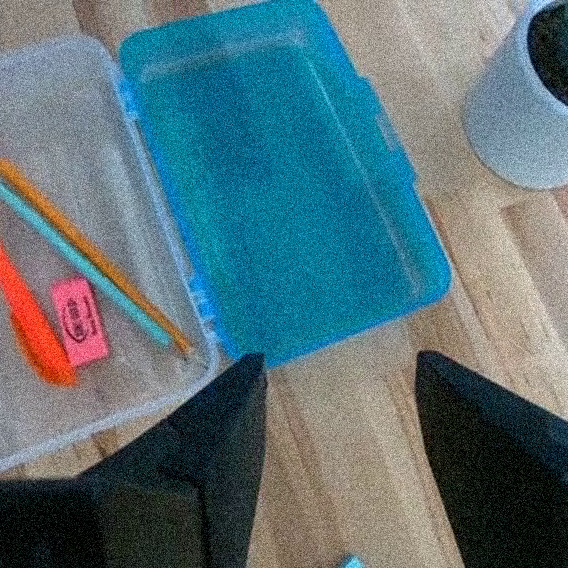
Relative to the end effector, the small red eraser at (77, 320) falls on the left.
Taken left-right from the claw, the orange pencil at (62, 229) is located 14.7 centimetres to the left.
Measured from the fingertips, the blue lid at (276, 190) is 22.6 centimetres away.
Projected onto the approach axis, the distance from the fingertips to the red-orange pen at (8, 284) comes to 16.2 centimetres.
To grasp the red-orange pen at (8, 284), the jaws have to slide left.
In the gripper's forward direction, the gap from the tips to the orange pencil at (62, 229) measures 18.5 centimetres.
